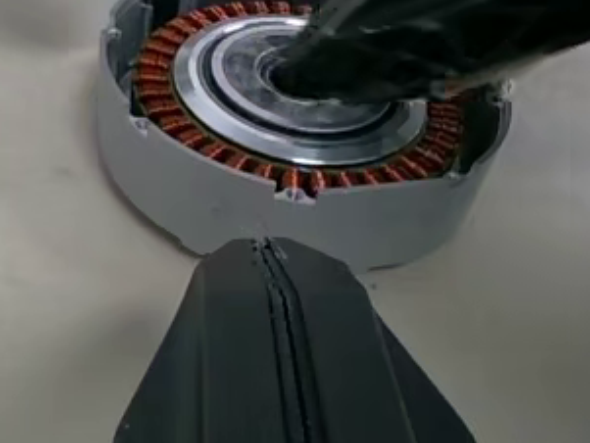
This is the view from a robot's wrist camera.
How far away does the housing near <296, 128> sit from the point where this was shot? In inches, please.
6.4 in.

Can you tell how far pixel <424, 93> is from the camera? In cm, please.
Roughly 16.8 cm from the viewpoint.

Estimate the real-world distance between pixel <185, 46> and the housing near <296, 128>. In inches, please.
Around 1.5 in.

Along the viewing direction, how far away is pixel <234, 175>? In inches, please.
5.7 in from the camera.

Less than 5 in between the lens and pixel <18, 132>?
no

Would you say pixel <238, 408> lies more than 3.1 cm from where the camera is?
yes

